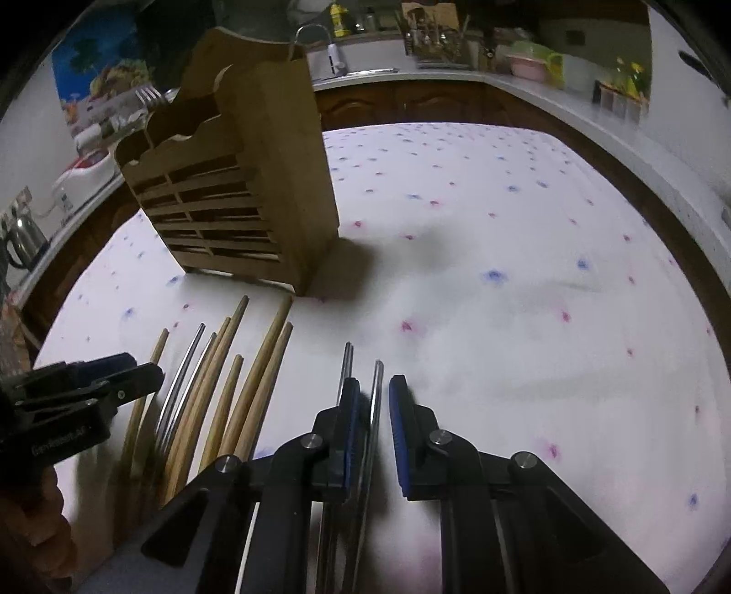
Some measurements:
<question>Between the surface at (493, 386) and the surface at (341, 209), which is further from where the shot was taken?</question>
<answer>the surface at (341, 209)</answer>
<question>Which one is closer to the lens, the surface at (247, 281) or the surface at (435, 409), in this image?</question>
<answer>the surface at (435, 409)</answer>
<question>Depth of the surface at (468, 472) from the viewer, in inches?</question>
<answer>approx. 2.4 in</answer>
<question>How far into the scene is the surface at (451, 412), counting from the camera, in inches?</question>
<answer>approx. 4.5 in</answer>
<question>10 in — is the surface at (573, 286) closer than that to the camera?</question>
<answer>yes</answer>
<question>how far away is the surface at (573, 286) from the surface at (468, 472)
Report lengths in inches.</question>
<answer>approx. 5.6 in</answer>
